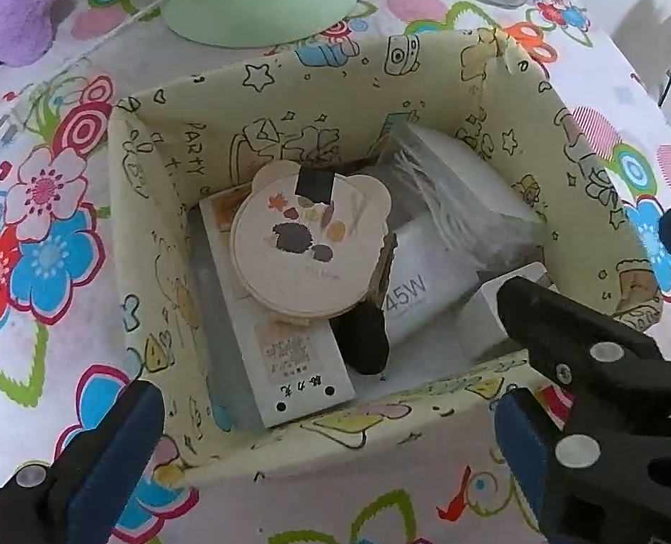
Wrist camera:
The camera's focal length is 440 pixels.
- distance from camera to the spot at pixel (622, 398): 6.3 cm.
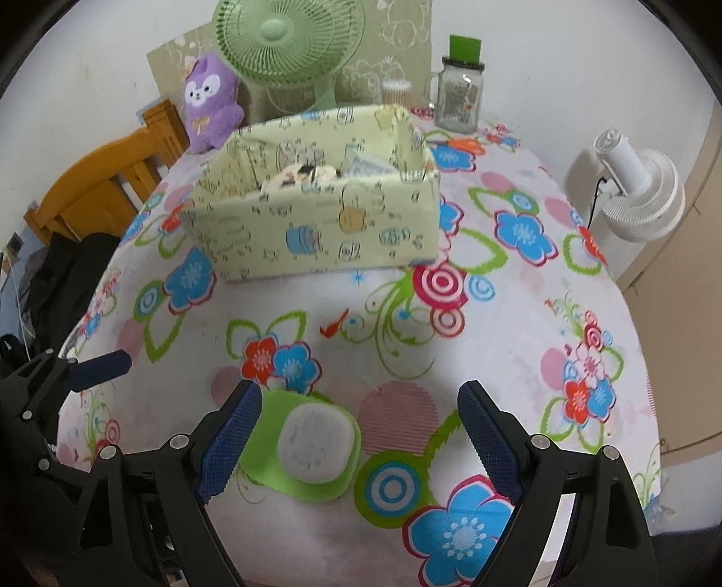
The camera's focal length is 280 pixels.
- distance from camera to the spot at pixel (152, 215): 35.8 cm.
